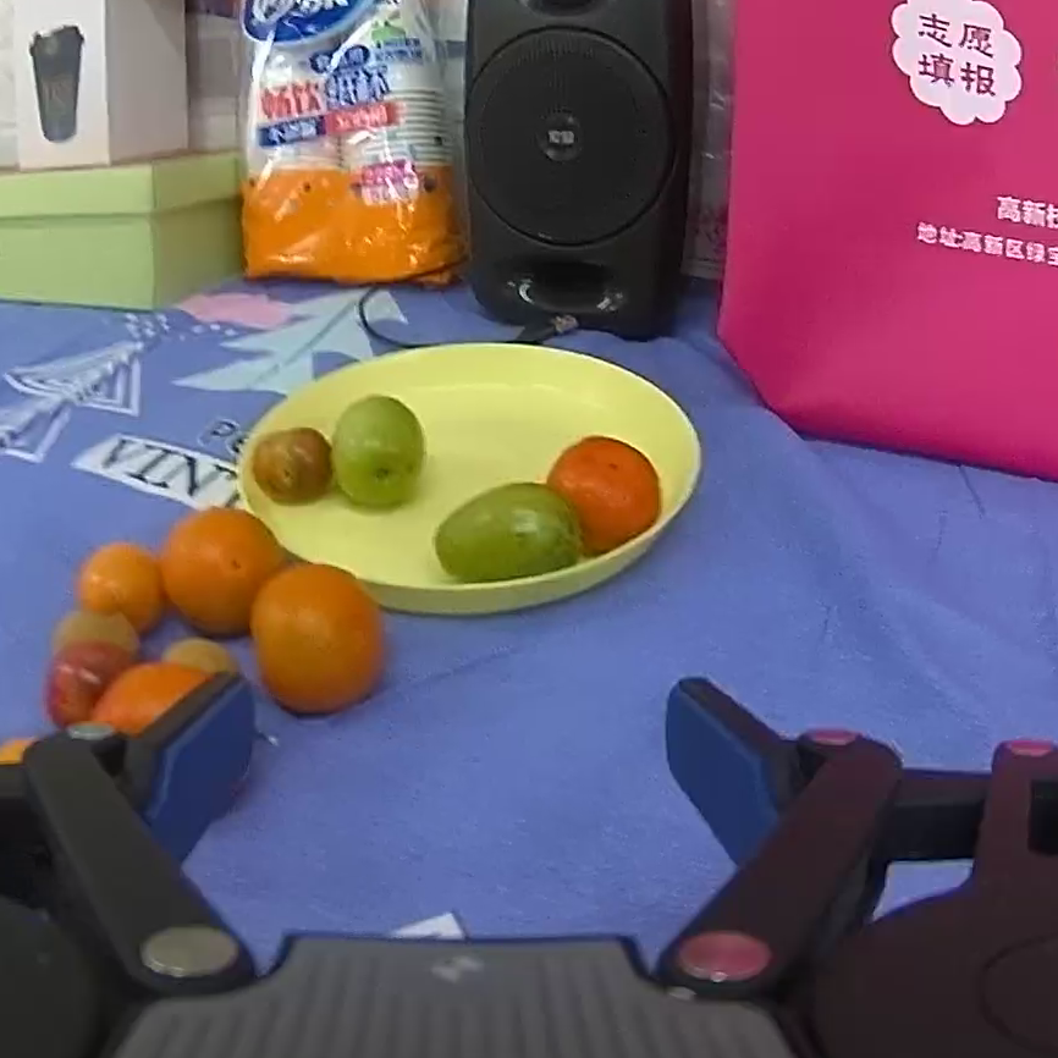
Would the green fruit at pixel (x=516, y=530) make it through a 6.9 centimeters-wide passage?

Yes

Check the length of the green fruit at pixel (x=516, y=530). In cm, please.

Roughly 4.8 centimeters

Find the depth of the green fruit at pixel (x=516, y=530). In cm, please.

Roughly 29.1 centimeters

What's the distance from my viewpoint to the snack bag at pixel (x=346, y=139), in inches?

Roughly 21.5 inches

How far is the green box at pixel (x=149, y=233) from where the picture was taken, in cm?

Roughly 53.3 centimeters

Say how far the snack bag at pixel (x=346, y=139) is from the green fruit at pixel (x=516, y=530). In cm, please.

Roughly 35.4 centimeters

